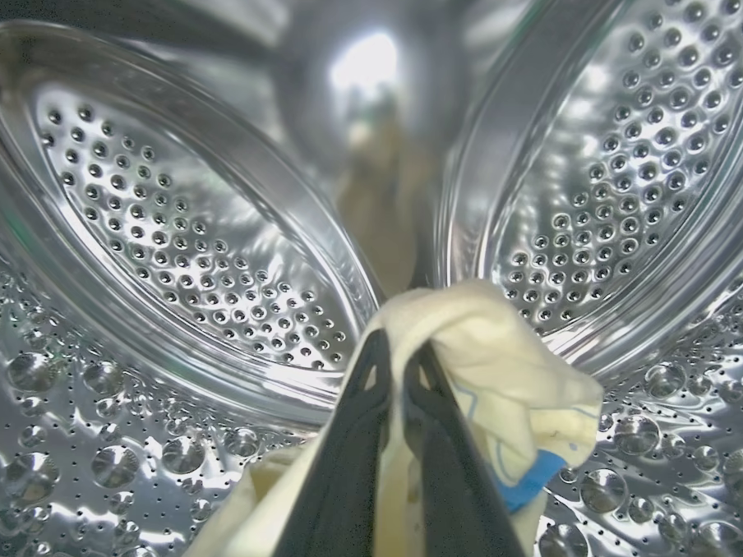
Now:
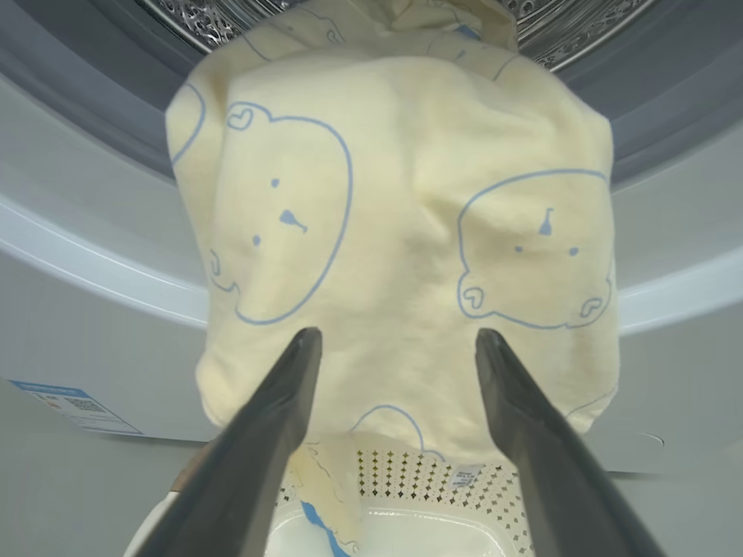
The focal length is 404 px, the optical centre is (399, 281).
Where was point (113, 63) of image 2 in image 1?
out of view
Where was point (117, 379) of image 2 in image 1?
out of view
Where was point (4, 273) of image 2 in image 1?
out of view
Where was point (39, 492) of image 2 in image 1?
out of view
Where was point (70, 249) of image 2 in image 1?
out of view
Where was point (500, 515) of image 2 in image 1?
out of view
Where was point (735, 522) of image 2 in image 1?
out of view
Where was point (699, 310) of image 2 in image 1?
out of view
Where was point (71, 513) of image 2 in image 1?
out of view
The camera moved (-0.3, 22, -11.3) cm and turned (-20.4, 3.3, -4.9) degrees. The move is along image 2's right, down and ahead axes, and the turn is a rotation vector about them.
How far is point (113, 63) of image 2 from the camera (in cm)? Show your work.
Match in image 1: out of view, so can't triangulate
Depth by eye ≈ 14.3 cm
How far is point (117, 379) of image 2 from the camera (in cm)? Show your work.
Match in image 1: out of view, so can't triangulate
Depth by eye ≈ 26.8 cm
